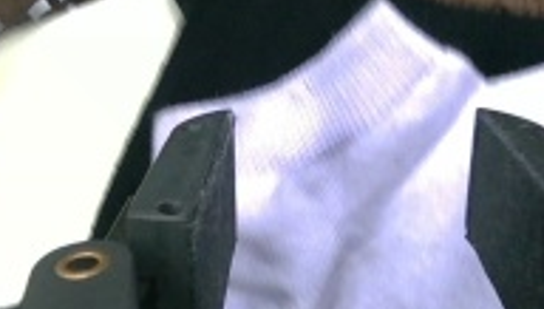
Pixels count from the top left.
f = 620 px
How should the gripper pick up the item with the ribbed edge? Pinch a fold of the fabric between the fingers and lift it gently.
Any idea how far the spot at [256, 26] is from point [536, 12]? 9.5 centimeters.
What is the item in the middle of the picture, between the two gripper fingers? A white sock or similar garment with a ribbed cuff
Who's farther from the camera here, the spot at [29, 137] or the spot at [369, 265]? The spot at [29, 137].
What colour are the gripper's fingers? Dark grey or black
